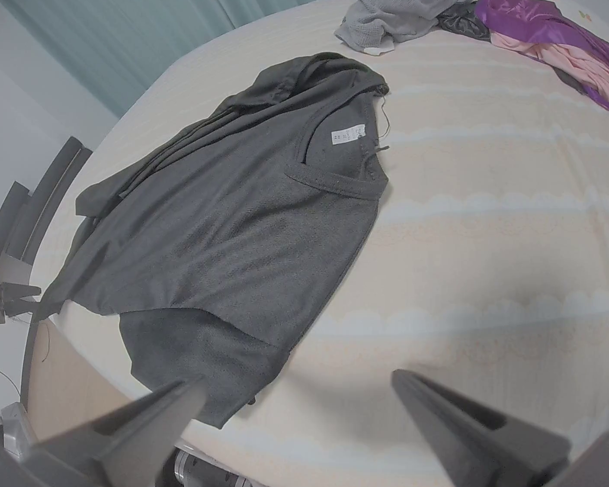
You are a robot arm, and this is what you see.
1. Tell me which of the spot at pixel [476, 286] and the spot at pixel [206, 246] sits nearer to the lens. Use a full sentence.
Looking at the spot at pixel [476, 286] and the spot at pixel [206, 246], the camera sits closer to the spot at pixel [476, 286].
2. what depth is the spot at pixel [280, 429] at
[meters] Use a full sentence.
Looking through the camera, the spot at pixel [280, 429] is about 0.106m away.
3. How far off is the spot at pixel [407, 264] from the spot at pixel [436, 88]? [meters] Use a full sentence.
The actual distance between the spot at pixel [436, 88] and the spot at pixel [407, 264] is close to 0.207m.
4. distance from camera to the spot at pixel [407, 264]? [meters] Use a full sentence.
The distance from the camera to the spot at pixel [407, 264] is 0.130m.
5. What depth would a depth sensor at the camera report for the spot at pixel [436, 88]? [meters] Use a full sentence.
The camera's distance to the spot at pixel [436, 88] comes out to 0.196m.
6. Which is farther away in this picture, the spot at pixel [452, 98] or the spot at pixel [466, 373]? Use a full sentence.
Depth comparison of the spot at pixel [452, 98] and the spot at pixel [466, 373]: the farther is the spot at pixel [452, 98].
